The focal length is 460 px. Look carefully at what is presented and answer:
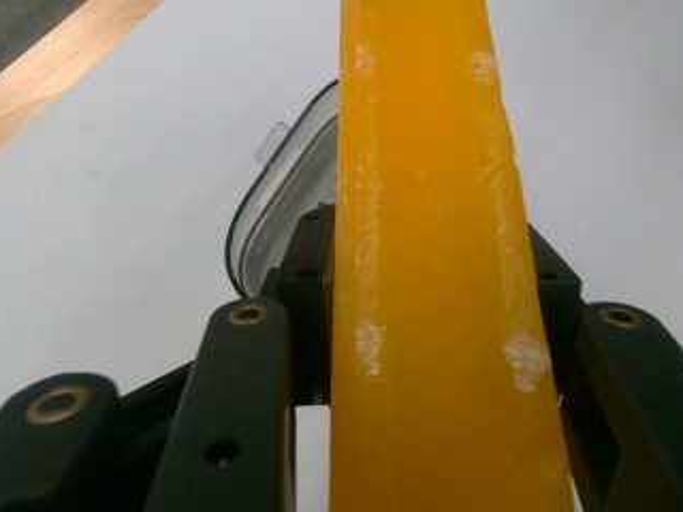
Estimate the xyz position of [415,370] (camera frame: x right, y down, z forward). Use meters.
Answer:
(0.011, 0.018, 0.070)

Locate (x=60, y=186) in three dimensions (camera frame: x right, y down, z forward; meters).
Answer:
(-0.155, -0.038, 0.266)

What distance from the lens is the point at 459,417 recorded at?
0.221 ft

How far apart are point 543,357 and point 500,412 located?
0.44 inches

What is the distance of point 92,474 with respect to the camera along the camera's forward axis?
0.184ft

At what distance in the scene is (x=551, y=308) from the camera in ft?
0.260

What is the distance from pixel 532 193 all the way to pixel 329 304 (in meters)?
0.205

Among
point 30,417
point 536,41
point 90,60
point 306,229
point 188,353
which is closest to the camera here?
point 30,417

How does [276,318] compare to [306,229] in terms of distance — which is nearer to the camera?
[276,318]

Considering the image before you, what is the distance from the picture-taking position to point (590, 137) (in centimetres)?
26.1

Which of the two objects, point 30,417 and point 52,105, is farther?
point 52,105

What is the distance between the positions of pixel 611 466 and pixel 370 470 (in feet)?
0.114

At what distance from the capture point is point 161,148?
27.2 cm

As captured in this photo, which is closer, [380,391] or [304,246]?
[380,391]

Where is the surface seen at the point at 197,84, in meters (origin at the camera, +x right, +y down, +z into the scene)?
(-0.087, -0.105, 0.287)

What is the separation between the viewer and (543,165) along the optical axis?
0.841ft

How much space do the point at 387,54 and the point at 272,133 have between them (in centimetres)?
10.6

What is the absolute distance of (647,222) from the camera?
0.798 feet

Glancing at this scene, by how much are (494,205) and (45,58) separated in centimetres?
34.7

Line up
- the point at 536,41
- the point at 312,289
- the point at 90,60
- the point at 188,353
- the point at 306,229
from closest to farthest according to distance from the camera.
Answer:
1. the point at 312,289
2. the point at 306,229
3. the point at 188,353
4. the point at 536,41
5. the point at 90,60

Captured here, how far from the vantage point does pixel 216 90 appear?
0.935 feet

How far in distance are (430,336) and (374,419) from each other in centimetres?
1.5

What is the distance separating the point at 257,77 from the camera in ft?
0.942
